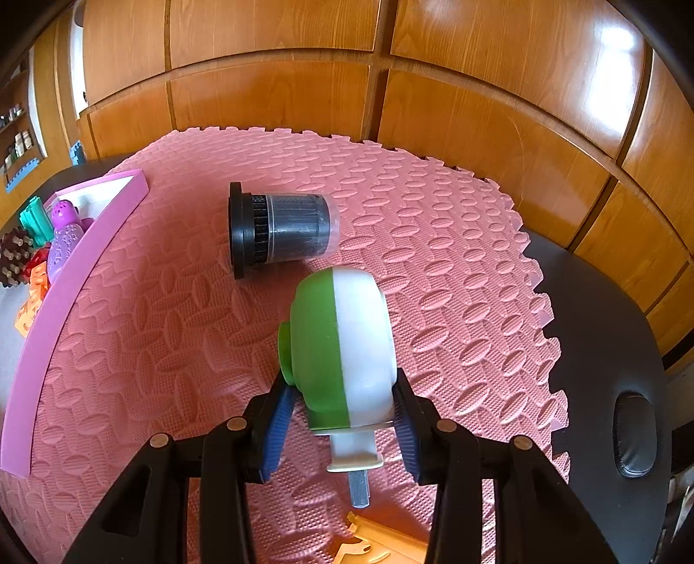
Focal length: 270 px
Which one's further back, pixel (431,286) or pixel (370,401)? pixel (431,286)
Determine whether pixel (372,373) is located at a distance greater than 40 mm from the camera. yes
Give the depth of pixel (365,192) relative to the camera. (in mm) approx. 236 mm
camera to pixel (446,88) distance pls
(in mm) approx. 238 mm
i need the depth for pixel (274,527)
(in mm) approx. 82 mm
